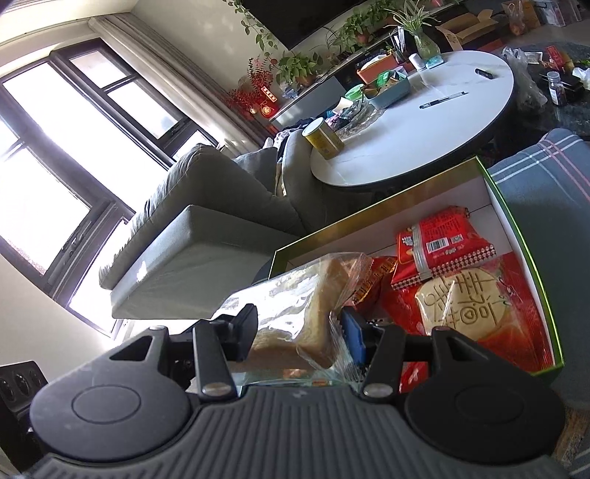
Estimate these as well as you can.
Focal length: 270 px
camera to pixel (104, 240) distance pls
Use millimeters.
Around 1087 mm.
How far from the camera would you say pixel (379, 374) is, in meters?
It's roughly 0.062 m from the lens.
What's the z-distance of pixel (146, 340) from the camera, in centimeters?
Somewhere near 7.8 cm.
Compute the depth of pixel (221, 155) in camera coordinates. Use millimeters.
That's 528 mm.
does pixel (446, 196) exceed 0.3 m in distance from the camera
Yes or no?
No.
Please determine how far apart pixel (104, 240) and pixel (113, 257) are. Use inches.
Looks like 25.6 in.
